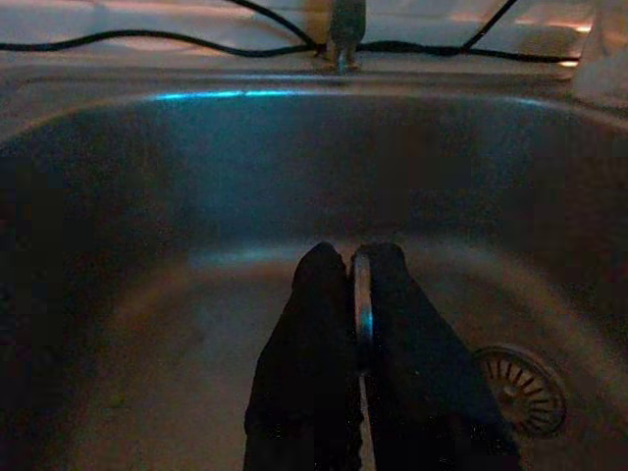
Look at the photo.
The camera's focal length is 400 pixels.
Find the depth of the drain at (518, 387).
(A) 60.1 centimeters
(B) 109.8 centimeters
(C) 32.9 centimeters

C

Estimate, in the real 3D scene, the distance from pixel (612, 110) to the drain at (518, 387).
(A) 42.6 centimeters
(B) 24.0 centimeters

B

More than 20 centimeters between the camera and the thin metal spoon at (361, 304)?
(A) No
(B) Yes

A

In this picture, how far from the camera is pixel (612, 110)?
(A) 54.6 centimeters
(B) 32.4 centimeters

B

